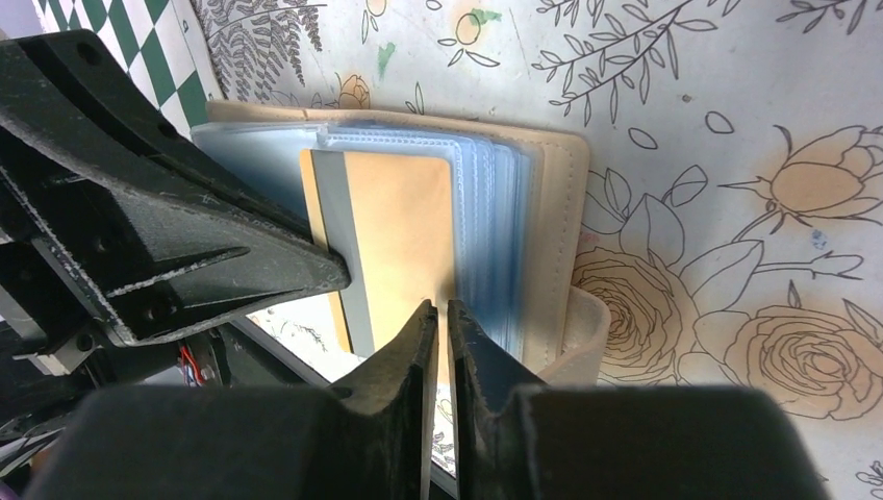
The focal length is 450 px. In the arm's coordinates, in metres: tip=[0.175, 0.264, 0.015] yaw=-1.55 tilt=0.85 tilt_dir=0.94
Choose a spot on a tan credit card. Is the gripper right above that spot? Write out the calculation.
Tan credit card: at (401, 234)
Where the gripper would land: (449, 307)
Offset right in the image ≈ -0.017 m
Offset up in the image ≈ 0.022 m
Image right, in the arm's axes = (cos(yaw), sin(yaw)) = (cos(-1.55), sin(-1.55)) = (0.021, -1.000)
Image up, in the arm's axes = (-sin(yaw), cos(yaw)) = (1.000, 0.021)
Move = offset right × image right + offset up × image up = -0.017 × (0.021, -1.000) + 0.022 × (1.000, 0.021) = (0.022, 0.017) m
Target = tip + move = (0.175, 0.264) + (0.022, 0.017) = (0.197, 0.281) m
Length of the move = √(0.022² + 0.017²) = 0.028 m
Lined up (within 0.02 m)? 0.028 ≥ 0.02, so no
